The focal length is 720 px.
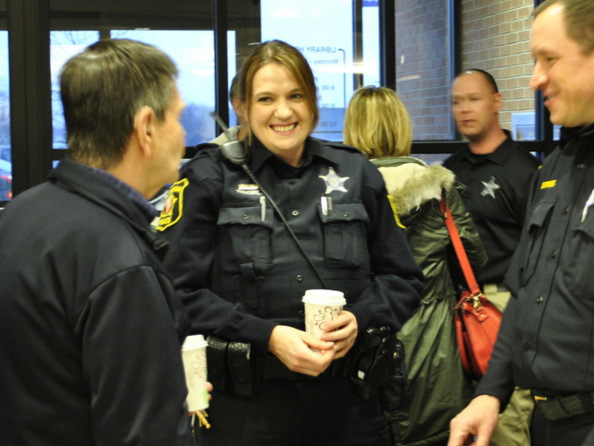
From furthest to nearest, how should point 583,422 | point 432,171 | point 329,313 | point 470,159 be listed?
point 470,159
point 432,171
point 329,313
point 583,422

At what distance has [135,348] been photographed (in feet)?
3.44

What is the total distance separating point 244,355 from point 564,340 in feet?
2.50

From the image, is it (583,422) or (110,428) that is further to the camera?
(583,422)

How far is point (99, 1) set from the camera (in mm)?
3771

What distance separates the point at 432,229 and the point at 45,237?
2018 mm

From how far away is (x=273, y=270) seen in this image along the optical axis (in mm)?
1869

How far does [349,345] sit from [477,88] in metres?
2.07

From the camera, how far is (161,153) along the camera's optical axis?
1.21 m

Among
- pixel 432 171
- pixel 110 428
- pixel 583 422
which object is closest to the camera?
pixel 110 428

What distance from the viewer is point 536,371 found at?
1482mm

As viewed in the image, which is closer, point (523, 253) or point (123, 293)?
point (123, 293)

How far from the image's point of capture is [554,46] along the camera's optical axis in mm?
1522

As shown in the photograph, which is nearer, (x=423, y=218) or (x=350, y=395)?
(x=350, y=395)

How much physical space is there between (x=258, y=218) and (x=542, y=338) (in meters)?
0.78

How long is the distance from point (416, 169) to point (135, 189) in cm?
179

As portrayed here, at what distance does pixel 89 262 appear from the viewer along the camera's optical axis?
1046mm

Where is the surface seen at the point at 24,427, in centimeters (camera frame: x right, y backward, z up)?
(-39, -107, -29)

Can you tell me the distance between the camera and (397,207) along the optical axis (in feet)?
9.07

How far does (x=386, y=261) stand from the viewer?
2008 mm

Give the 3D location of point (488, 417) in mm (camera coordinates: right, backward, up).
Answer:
(422, -1562, -428)

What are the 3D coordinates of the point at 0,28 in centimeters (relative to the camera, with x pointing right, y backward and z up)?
(-139, -349, 91)

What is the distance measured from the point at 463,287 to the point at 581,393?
1.57 m
